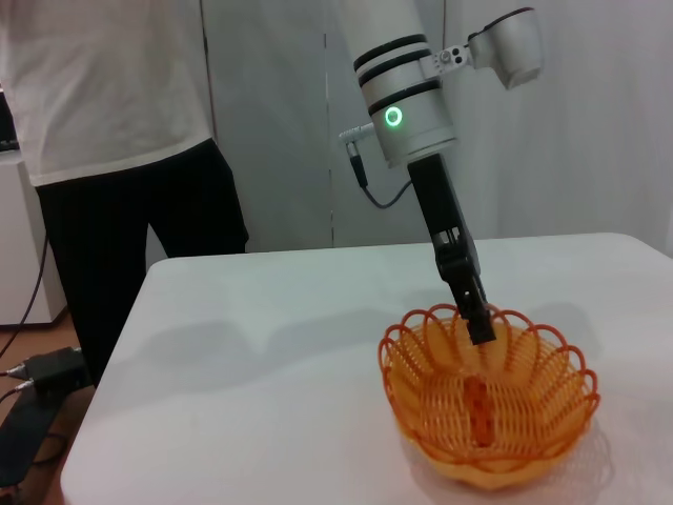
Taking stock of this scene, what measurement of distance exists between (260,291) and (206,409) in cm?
20.5

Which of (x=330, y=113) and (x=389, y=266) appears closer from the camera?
(x=389, y=266)

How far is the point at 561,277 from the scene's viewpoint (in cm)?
69.1

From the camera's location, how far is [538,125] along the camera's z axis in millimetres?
1371

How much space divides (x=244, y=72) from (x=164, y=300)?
1390mm

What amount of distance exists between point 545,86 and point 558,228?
0.973 feet

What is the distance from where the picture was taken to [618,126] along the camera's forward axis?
3.542ft

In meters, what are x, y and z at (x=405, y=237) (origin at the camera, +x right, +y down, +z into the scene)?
(0.208, -0.060, 2.154)

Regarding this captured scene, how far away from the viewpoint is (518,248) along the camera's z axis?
770 mm

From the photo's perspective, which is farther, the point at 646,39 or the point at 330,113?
the point at 330,113

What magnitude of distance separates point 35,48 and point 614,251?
83.5 cm

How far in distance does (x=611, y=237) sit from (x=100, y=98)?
0.767 metres

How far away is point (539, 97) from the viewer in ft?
4.448

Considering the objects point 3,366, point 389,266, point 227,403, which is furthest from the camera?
point 3,366

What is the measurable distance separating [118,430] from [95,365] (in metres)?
0.887

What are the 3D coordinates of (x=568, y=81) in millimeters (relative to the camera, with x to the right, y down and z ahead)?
(431, -333, 1234)

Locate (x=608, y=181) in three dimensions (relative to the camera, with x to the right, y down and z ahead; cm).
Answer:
(46.2, -12.8, 112.2)

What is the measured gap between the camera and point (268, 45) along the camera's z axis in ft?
6.158

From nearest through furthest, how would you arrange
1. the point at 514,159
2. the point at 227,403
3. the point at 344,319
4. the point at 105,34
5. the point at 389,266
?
the point at 227,403 → the point at 344,319 → the point at 389,266 → the point at 105,34 → the point at 514,159

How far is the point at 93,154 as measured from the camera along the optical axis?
3.351 feet

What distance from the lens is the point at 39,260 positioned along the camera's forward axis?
1924 mm

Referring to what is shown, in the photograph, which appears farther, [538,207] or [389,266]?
[538,207]

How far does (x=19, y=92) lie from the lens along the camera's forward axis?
95.0 cm
